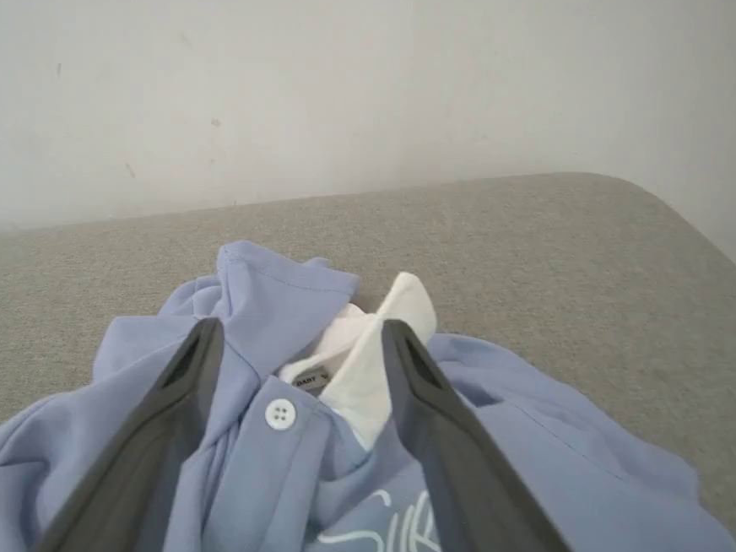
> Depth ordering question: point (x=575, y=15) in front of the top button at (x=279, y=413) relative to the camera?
no
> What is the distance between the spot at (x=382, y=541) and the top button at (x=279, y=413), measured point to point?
It's about 60 mm.
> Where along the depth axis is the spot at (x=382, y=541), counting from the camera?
The spot at (x=382, y=541) sits about 155 mm away.
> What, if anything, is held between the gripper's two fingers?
The fingers are apart, and nothing appears to be gripped between them.
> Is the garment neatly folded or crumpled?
The garment is crumpled and lies in a loose heap.
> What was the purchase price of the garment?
The photo cannot show this.
